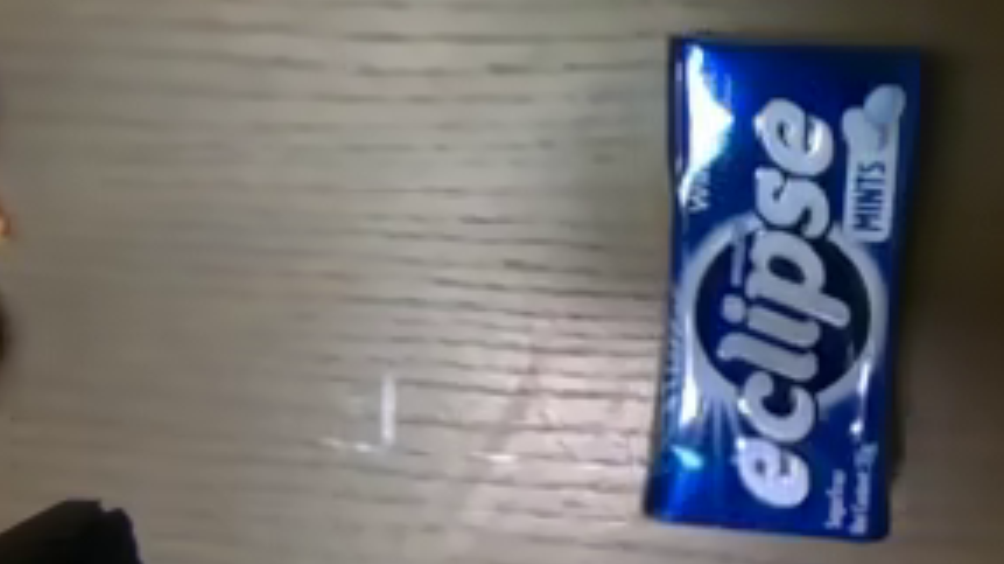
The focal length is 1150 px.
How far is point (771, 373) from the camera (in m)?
0.175
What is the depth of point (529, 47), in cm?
19.6
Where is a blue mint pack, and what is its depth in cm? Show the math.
Position in the image: (795, 117)
Opposite edges: (769, 530), (797, 47)
Size in pixels = √((797 − 769)² + (530 − 47)²) = 484 px
True size ≈ 7.5 cm
Depth = focal length × true size / size in pixels = 1150 × 7.5 / 484 = 17.8 cm
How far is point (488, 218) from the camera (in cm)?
20.0
